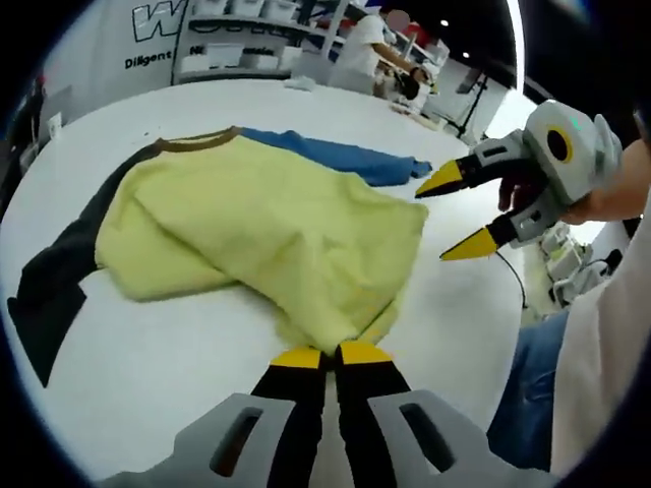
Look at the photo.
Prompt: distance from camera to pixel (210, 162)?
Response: I'd estimate 22.0 cm.

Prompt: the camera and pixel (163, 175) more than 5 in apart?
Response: Yes

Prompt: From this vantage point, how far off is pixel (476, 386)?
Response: That's 13.1 cm.

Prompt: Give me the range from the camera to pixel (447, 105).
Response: Roughly 357.2 cm from the viewpoint.

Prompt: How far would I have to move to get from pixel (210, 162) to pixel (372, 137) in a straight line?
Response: approx 37.8 cm

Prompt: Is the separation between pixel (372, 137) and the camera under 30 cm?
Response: No

